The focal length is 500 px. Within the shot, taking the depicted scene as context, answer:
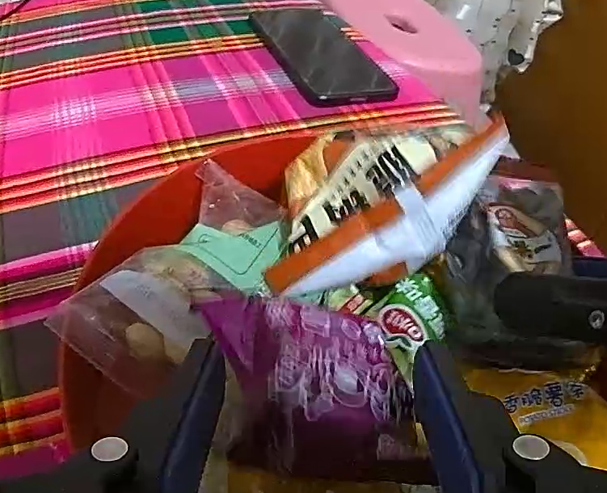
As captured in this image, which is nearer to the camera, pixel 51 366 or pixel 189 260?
pixel 189 260

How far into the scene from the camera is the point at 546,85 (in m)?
0.907

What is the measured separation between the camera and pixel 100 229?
244mm

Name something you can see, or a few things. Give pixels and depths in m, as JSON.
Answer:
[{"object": "purple packet", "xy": [318, 388], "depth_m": 0.116}, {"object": "round red logo", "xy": [503, 219], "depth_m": 0.171}, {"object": "pink stool", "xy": [415, 40], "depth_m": 0.587}, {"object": "black phone", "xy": [322, 56], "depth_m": 0.385}, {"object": "green packet", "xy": [411, 323], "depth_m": 0.167}, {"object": "yellow packet", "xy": [561, 412], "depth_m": 0.140}]

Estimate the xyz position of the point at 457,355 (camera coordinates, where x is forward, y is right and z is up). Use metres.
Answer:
(0.164, 0.053, -0.038)

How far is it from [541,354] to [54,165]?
27.3 cm

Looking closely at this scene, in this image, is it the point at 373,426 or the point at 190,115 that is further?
the point at 190,115

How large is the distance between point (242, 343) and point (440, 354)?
0.050 meters

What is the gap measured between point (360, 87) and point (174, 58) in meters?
0.152

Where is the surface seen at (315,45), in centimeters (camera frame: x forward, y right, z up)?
(39.8, 1.0, 17.0)

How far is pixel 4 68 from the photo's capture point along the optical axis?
0.338 m

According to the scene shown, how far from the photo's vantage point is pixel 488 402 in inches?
3.62

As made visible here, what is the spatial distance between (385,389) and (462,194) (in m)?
0.065

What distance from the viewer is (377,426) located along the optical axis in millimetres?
115

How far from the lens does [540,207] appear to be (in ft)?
0.585

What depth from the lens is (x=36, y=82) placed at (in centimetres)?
32.8

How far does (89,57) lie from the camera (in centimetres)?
35.9

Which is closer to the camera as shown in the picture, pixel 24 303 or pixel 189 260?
pixel 189 260
